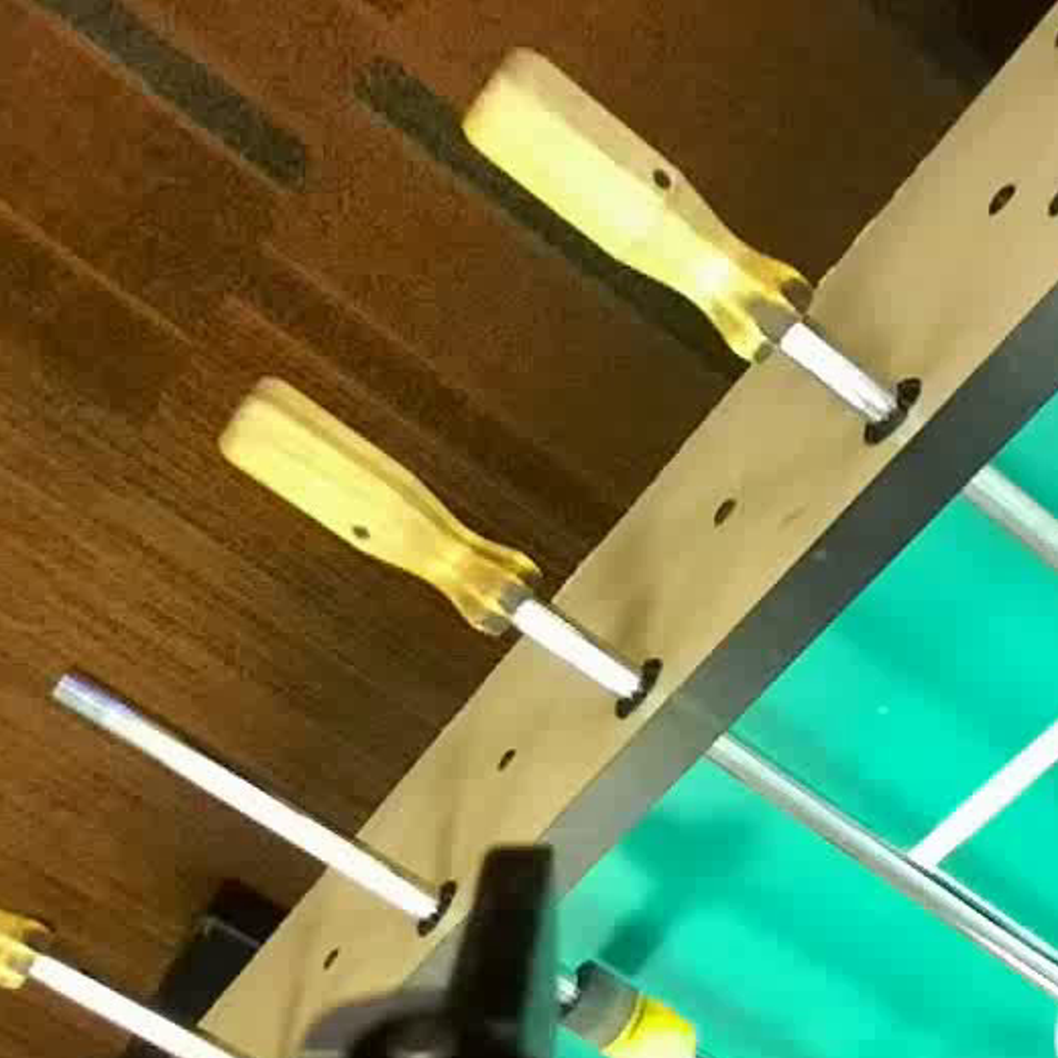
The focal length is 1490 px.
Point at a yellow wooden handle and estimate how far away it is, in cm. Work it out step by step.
Position in the image: (542, 127)
Edges: (487, 83), (784, 331)
Apparent size = sqrt((784 - 487)^2 + (331 - 83)^2) = 387 px
Actual size: about 12.2 cm
Distance = focal length * actual size / apparent size = 1490 * 12.2 / 387 = 47.0 cm
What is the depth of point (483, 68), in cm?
127.9
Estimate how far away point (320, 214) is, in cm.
136.1
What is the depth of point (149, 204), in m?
1.365
